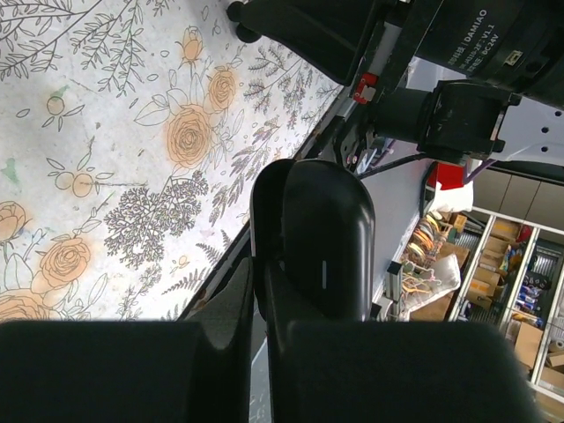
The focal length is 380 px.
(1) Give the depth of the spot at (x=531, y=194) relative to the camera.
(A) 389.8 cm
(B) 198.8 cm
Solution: A
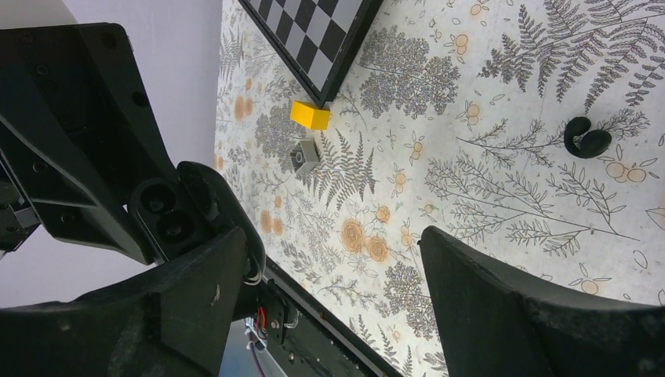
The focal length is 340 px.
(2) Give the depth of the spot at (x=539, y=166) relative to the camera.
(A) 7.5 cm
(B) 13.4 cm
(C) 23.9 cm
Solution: C
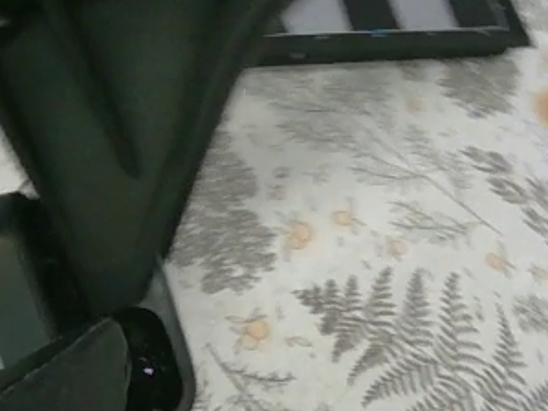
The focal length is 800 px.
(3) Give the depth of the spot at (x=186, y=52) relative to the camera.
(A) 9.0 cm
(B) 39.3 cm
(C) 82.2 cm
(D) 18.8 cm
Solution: D
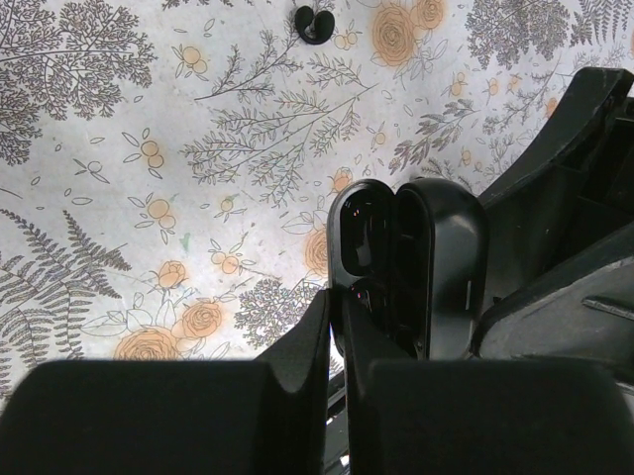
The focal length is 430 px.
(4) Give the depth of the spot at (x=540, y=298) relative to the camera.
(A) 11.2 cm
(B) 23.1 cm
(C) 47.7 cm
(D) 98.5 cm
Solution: A
